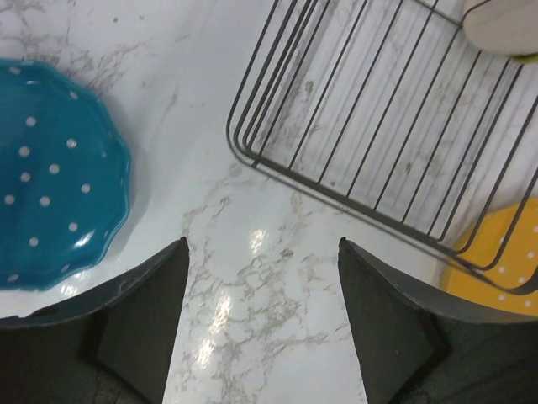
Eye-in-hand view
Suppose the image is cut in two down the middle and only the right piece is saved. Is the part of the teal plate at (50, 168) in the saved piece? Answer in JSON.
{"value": "no"}
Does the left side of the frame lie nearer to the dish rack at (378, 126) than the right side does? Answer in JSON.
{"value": "no"}
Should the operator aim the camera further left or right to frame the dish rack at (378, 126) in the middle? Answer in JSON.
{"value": "right"}
